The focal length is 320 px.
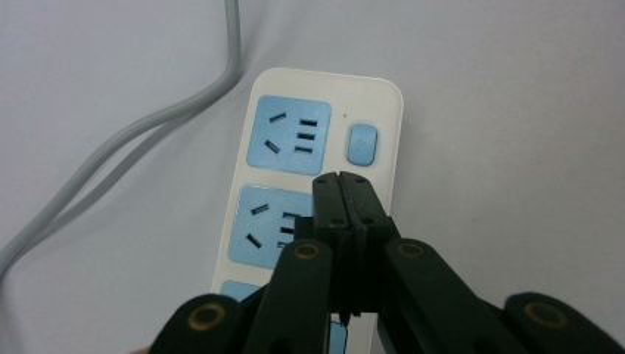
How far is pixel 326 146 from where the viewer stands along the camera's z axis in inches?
5.55

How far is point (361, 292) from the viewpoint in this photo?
0.078 metres

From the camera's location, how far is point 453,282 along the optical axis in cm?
6.0

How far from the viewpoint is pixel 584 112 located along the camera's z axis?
158 mm

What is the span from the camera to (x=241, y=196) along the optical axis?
14.1cm

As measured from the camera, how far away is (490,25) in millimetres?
171

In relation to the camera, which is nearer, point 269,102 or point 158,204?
point 269,102

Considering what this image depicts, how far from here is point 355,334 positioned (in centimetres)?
12.1

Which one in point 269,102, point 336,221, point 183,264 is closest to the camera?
point 336,221

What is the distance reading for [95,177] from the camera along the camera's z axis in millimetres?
185

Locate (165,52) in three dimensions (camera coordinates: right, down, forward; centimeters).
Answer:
(-8.9, -7.5, 19.2)

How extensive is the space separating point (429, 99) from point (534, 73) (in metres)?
0.055

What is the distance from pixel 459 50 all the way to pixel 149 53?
17.9 cm

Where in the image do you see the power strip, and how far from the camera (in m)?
[325,117], 0.143 m

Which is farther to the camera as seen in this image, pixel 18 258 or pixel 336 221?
pixel 18 258

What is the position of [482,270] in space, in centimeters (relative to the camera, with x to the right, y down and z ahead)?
(8.1, 4.5, 15.2)

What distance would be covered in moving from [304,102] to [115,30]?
5.65 inches

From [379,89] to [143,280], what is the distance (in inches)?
6.15
